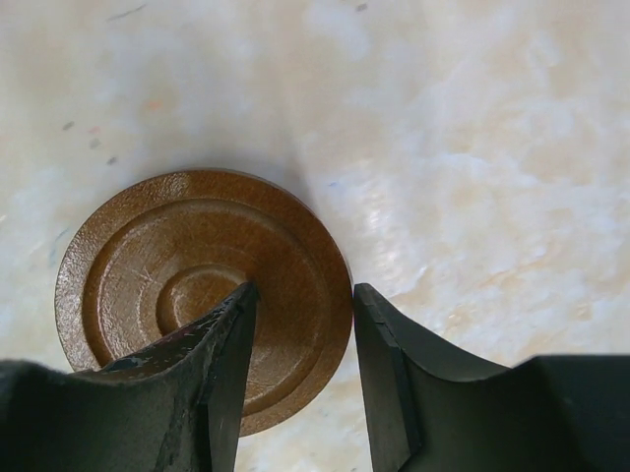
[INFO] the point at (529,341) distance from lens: 177mm
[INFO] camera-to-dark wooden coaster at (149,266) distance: 140mm
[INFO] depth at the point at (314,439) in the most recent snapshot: 175mm
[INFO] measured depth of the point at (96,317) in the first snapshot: 141mm
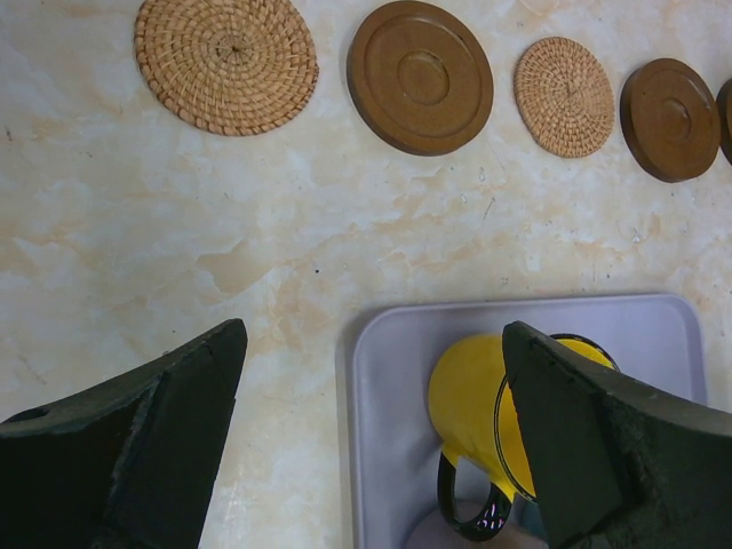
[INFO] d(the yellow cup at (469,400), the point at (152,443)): 187mm
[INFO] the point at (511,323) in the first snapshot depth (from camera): 174mm
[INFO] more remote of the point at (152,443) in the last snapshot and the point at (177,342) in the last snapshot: The point at (177,342) in the last snapshot
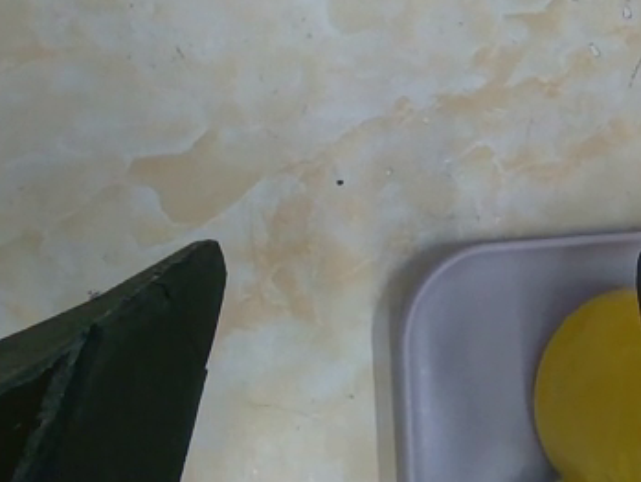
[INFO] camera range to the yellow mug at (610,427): 217mm
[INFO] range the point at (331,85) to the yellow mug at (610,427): 149mm
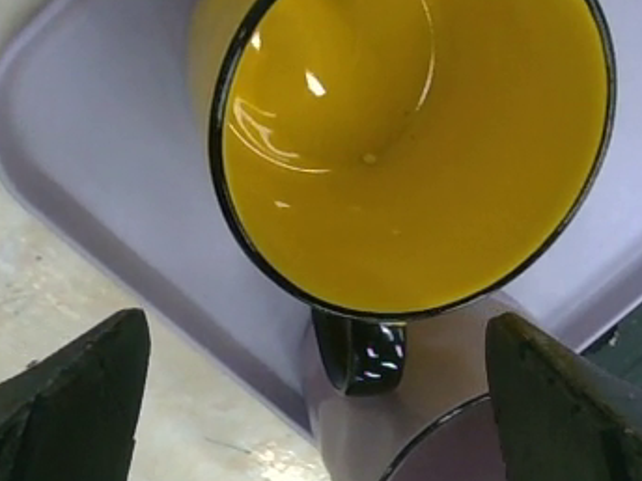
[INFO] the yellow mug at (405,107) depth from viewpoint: 228mm
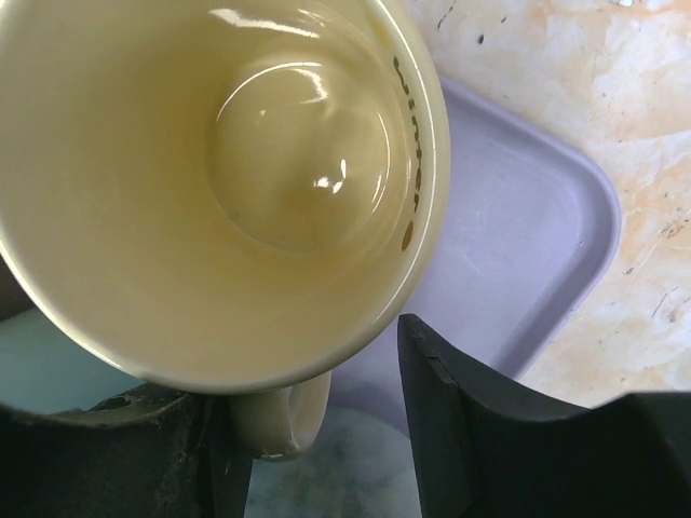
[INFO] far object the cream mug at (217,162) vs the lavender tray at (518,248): The lavender tray
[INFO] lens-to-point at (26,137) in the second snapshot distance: 237mm
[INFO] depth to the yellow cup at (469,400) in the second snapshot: 246mm
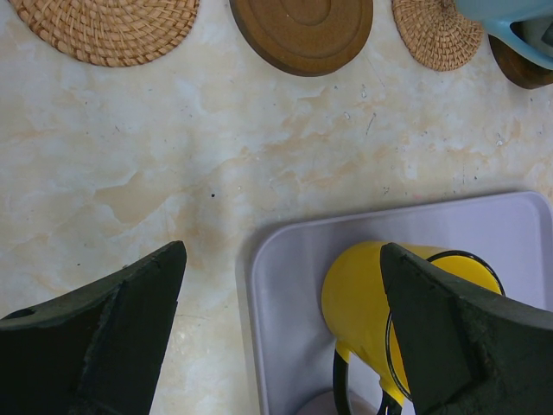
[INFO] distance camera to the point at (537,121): 336mm
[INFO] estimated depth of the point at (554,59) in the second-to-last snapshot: 146mm
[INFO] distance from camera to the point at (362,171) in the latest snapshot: 266mm
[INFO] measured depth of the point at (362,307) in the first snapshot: 121mm
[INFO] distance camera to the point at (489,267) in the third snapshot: 268mm
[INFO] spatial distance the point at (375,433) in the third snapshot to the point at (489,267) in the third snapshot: 73mm
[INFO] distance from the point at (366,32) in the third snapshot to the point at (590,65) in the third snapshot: 95mm
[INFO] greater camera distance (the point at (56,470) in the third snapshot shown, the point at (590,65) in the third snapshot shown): The point at (590,65) in the third snapshot shown
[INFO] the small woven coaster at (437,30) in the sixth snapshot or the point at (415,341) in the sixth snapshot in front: The point at (415,341) in the sixth snapshot
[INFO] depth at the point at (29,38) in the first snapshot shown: 128mm
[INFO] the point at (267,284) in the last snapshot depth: 237mm
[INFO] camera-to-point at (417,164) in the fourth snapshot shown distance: 216mm
